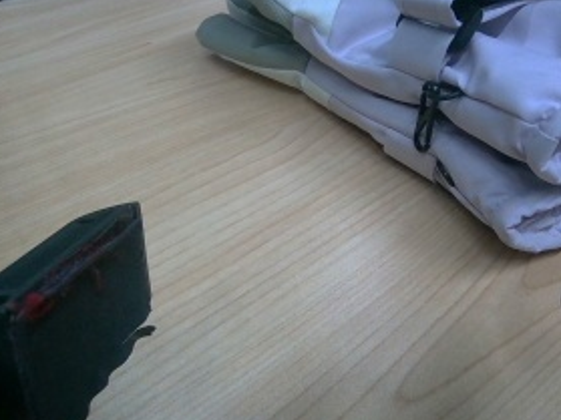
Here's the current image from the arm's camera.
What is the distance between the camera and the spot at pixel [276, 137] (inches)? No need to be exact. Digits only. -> 8
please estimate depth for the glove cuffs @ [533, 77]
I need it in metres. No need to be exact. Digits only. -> 0.13
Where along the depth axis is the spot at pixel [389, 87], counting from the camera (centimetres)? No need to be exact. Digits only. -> 18
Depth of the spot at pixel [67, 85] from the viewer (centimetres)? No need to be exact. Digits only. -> 28
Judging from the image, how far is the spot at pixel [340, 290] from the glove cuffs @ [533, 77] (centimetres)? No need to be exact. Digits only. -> 9
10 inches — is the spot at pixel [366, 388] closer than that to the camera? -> Yes
